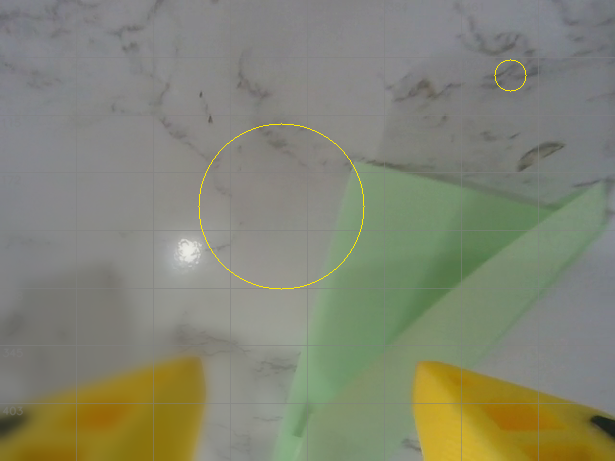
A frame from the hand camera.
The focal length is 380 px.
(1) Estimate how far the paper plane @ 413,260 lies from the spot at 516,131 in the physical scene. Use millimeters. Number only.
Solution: 54
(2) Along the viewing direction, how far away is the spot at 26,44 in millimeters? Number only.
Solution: 159
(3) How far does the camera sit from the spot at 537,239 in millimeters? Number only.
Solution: 120
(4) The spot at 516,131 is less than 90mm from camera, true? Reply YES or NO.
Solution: NO
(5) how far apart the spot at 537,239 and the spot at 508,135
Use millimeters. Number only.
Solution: 35
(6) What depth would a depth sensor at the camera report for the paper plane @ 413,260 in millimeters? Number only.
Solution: 133
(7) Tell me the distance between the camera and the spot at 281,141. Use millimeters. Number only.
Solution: 139
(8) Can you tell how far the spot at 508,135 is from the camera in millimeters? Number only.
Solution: 124
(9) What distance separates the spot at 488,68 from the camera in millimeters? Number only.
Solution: 123
